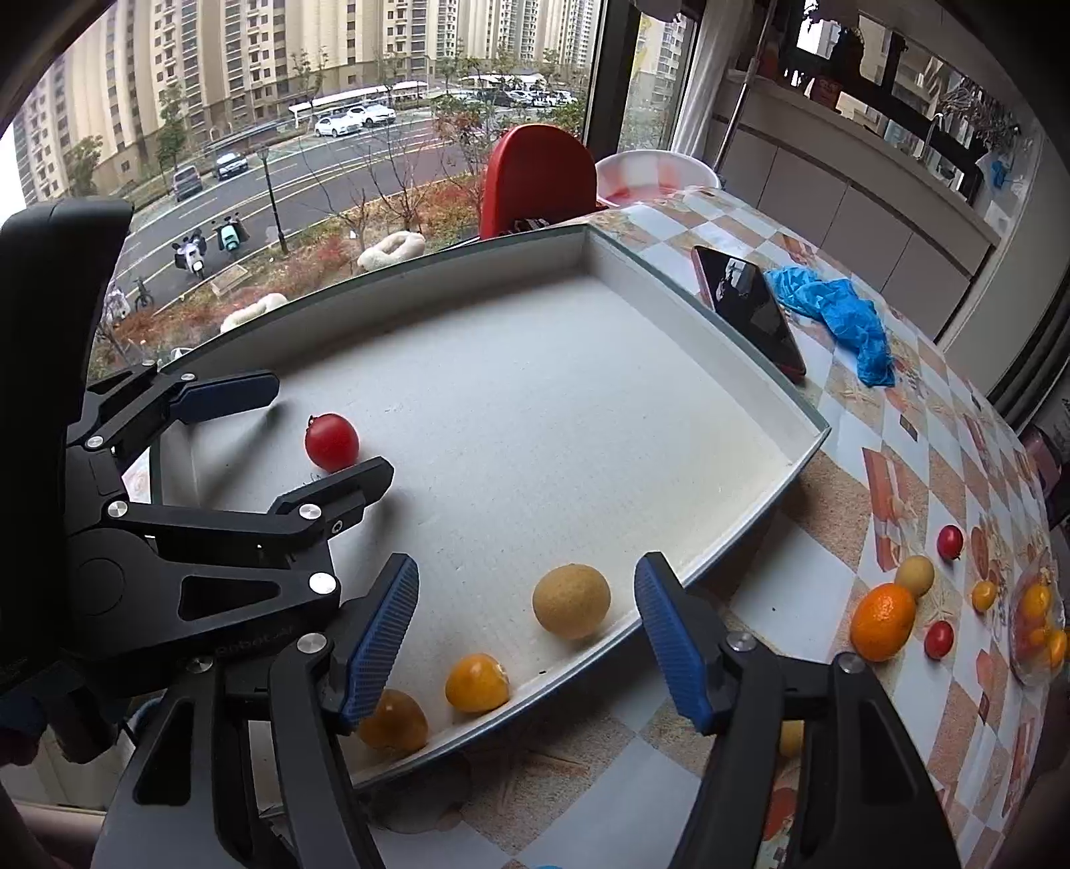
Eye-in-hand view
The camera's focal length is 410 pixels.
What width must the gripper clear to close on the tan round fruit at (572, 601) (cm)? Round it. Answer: 3 centimeters.
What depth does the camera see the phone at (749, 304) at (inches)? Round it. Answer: 11 inches.
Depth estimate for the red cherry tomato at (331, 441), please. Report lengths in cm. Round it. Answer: 15 centimeters.
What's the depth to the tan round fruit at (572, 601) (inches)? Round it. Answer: 5 inches.
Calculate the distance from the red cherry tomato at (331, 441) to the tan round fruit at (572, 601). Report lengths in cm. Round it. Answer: 11 centimeters.
